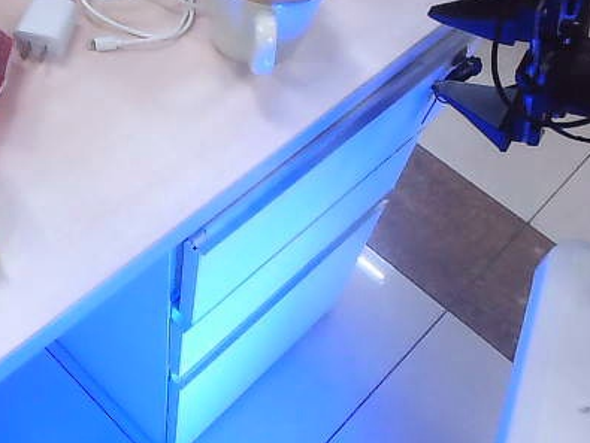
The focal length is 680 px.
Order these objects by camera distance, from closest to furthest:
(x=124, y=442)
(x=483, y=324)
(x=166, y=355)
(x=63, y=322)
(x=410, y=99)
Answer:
(x=63, y=322)
(x=410, y=99)
(x=166, y=355)
(x=124, y=442)
(x=483, y=324)

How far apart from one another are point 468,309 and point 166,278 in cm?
99.7

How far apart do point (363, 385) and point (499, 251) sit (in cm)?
48.1

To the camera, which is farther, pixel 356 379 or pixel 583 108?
pixel 356 379

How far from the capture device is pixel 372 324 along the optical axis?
1375mm

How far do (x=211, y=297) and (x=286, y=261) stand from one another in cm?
14.9

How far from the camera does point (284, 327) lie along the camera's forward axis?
108.9 cm

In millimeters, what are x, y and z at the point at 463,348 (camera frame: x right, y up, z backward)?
(336, -255, -1385)

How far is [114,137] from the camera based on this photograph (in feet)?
1.65

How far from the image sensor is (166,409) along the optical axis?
36.83 inches

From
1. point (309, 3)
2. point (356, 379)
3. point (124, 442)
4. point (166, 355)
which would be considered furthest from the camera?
point (356, 379)

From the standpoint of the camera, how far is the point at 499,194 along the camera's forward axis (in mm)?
1662

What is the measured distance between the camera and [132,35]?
565mm

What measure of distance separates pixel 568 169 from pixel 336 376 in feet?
2.81

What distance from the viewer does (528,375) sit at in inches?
18.54

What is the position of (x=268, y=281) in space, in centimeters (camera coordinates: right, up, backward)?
(-3.1, -6.9, -77.5)

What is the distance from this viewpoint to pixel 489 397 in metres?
1.33

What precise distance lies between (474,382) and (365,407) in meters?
0.23

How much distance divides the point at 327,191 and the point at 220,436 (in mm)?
662

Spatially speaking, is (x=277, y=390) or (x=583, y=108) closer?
(x=583, y=108)

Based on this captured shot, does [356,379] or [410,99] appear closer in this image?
[410,99]

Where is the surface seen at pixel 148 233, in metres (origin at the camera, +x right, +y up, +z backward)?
(-0.101, -0.008, -0.462)

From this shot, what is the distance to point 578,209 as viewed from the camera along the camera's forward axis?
1.69 meters
